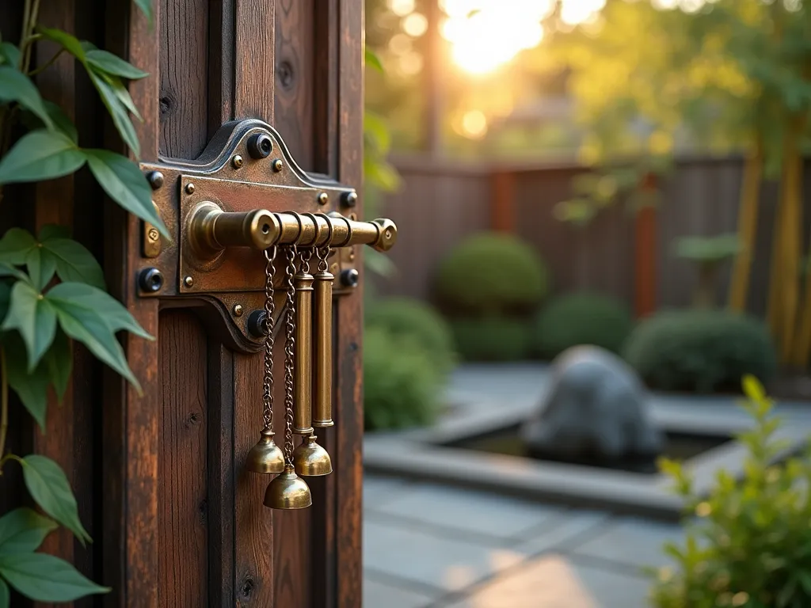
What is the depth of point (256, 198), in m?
1.022
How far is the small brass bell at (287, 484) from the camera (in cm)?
102.6
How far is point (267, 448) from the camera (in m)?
1.029
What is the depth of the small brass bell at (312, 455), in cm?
103.9
